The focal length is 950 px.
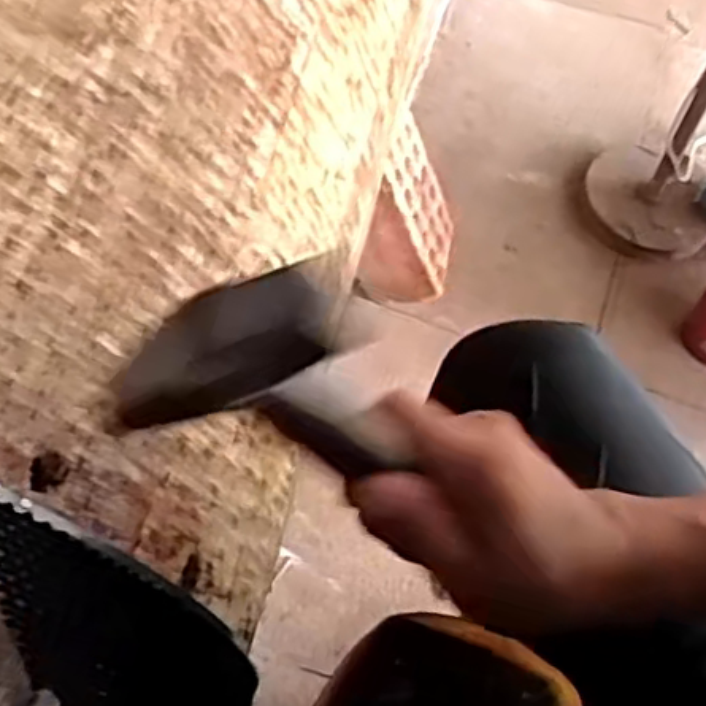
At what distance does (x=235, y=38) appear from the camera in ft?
1.477

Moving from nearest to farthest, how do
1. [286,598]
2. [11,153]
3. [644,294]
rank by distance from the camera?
[11,153] < [286,598] < [644,294]

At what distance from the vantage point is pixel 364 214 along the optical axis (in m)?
0.593

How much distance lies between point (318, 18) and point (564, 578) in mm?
318

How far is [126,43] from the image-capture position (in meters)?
0.399

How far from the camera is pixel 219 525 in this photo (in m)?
0.424

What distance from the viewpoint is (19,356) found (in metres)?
0.335

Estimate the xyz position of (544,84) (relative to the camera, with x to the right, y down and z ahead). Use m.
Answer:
(0.260, -0.361, 1.316)

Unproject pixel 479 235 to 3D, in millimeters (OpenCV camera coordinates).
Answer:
(155, -142, 1174)

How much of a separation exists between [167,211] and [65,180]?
1.91 inches

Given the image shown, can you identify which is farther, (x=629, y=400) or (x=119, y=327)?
(x=629, y=400)

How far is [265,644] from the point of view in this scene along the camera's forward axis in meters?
0.895

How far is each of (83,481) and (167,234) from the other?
0.361 ft

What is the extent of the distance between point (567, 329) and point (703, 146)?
29.34 inches

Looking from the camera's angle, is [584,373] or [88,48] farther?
[584,373]

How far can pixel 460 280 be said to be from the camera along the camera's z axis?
3.748ft

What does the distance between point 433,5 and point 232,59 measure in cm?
98.3

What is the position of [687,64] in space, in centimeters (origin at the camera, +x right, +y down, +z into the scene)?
(45.7, -39.3, 132.5)

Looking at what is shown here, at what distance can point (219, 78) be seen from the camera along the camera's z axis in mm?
437

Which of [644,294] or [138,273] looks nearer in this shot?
[138,273]

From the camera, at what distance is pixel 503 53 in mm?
1339

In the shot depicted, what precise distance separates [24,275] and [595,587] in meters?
0.244

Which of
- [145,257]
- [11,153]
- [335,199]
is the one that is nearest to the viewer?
[11,153]
